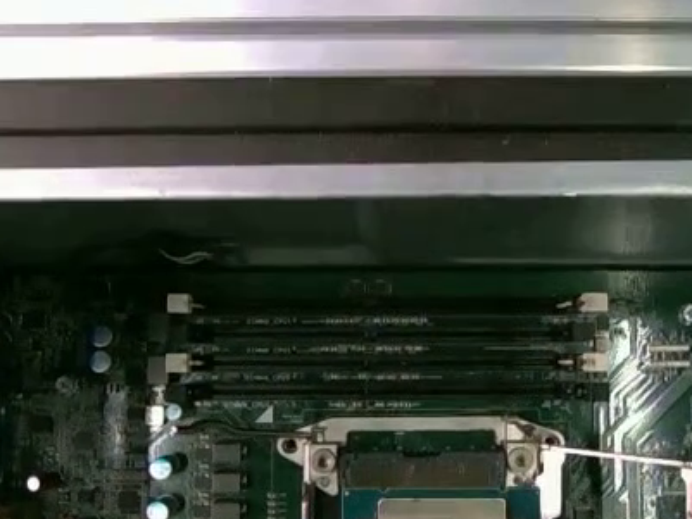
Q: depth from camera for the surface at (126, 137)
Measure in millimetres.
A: ~107 millimetres
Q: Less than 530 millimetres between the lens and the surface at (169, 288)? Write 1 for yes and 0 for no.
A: 1
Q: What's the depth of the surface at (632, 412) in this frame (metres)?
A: ~0.24 metres
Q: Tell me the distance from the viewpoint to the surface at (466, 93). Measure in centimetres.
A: ~10 centimetres
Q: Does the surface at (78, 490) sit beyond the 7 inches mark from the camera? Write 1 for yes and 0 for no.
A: 1
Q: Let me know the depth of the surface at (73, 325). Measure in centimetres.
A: ~26 centimetres
